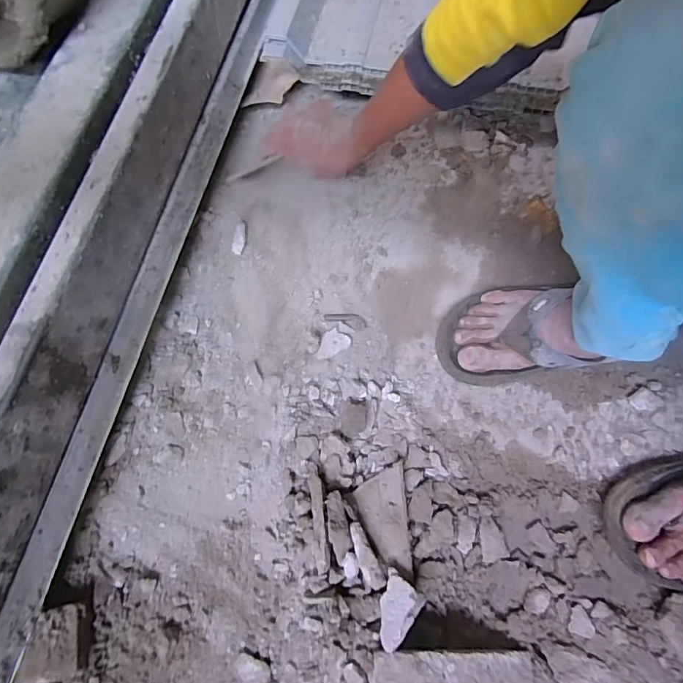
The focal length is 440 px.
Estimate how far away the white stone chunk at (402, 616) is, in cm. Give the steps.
Edge pixels: (407, 582), (385, 652)
True span ≈ 6.5 cm
Span in pixels = sqrt((407 - 385)^2 + (652 - 582)^2) = 73 px
Distance from the camera = focal length * true span / span in pixels = 440 * 6.5 / 73 = 39.2 cm
